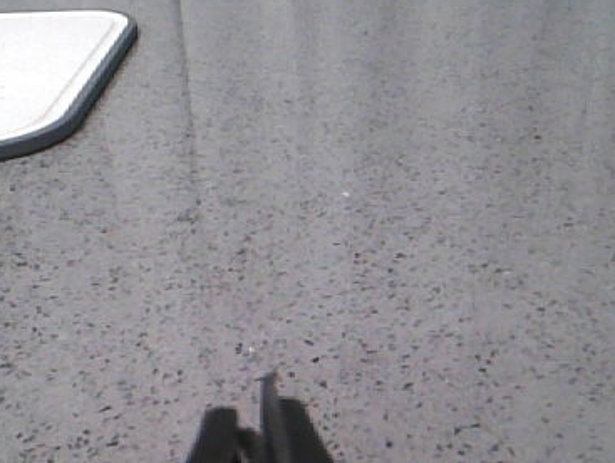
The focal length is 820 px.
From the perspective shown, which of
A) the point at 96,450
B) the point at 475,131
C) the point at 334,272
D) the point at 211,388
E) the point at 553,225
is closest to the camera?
the point at 96,450

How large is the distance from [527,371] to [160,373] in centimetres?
10.5

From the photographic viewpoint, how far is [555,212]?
12.69 inches

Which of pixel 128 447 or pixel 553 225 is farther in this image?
pixel 553 225

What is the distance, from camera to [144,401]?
228 mm

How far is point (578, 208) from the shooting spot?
32.5cm

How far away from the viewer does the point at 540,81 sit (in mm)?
450

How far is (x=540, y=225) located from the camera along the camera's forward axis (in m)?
0.313

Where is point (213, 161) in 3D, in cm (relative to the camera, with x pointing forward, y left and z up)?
(37.0, 4.2, 3.1)

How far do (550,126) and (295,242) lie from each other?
0.157 m

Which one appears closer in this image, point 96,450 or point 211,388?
point 96,450

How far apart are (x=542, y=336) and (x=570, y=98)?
20.7cm

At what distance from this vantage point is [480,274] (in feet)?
0.935

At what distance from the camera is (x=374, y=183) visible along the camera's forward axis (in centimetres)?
34.7

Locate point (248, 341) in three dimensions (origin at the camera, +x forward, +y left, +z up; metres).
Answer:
(0.253, 0.018, -0.034)

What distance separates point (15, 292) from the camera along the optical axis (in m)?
0.277

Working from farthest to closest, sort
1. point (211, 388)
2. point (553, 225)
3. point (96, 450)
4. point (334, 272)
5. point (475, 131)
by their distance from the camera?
point (475, 131) > point (553, 225) > point (334, 272) > point (211, 388) > point (96, 450)

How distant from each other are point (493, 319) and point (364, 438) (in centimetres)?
6.8

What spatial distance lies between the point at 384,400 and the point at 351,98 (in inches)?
9.37

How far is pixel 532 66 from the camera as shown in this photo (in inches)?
18.59

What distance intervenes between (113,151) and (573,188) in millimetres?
202

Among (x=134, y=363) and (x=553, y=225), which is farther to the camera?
(x=553, y=225)

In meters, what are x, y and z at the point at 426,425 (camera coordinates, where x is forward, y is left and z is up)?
(0.220, -0.031, -0.051)
